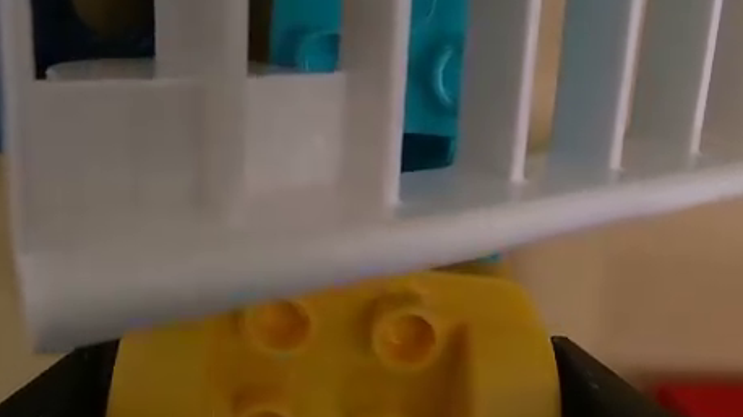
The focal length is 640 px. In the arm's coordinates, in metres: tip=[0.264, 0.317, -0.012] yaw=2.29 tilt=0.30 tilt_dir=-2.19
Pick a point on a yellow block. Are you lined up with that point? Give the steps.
Yellow block: pixel (334, 374)
Going straight down, the gripper lands at: (325, 372)
Error right in the picture: about 0.002 m
Error up in the picture: about 0.010 m
Picture right, in the arm's axes = (cos(yaw), sin(yaw)) = (cos(2.29), sin(2.29)) = (-0.659, 0.752)
Picture up, in the arm's axes = (-sin(yaw), cos(yaw)) = (-0.752, -0.659)
Move = error right * picture right + error up * picture up = 0.002 * (-0.659, 0.752) + 0.010 * (-0.752, -0.659) = (-0.009, -0.005) m
Goal = tip + move = (0.264, 0.317) + (-0.009, -0.005) = (0.255, 0.312) m
Distance to move = sqrt((-0.009)^2 + (-0.005)^2) = 0.010 m
Lined up (within 0.02 m)? 0.010 < 0.02, so yes
